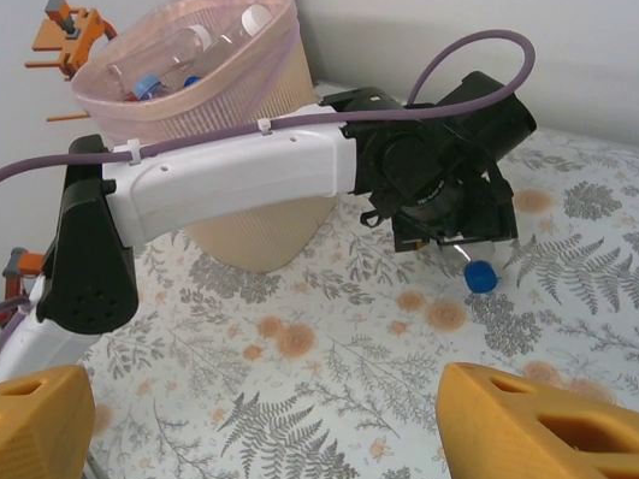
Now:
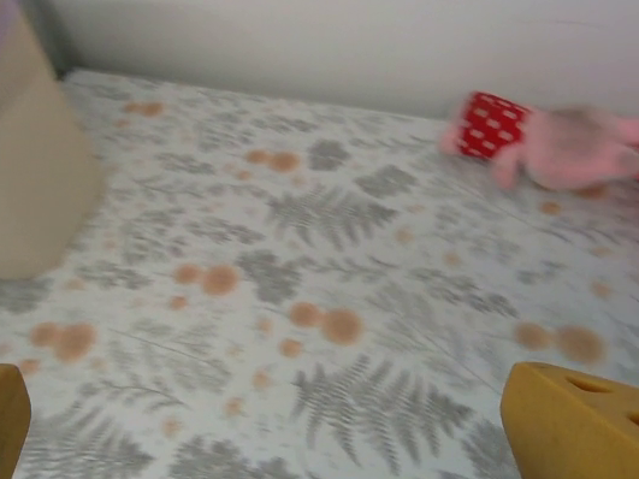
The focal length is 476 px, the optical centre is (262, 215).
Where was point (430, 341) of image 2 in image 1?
out of view
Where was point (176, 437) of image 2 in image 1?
[382, 461]
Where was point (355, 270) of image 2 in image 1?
[613, 340]
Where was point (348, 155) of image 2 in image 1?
[618, 205]
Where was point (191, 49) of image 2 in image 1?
[439, 71]
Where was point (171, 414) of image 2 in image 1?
[380, 437]
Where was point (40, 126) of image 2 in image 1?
hidden
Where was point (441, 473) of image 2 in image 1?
out of view
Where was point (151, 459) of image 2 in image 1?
[355, 473]
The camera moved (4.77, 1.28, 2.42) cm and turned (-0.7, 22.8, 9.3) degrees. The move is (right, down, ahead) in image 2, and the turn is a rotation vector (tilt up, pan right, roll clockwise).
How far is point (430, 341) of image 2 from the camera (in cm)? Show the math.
Same point in image 1: out of view, so can't triangulate
Depth by eye ~ 45.6 cm
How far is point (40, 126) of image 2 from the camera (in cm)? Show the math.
Same point in image 1: hidden, so can't triangulate
Depth by eye ~ 50.8 cm
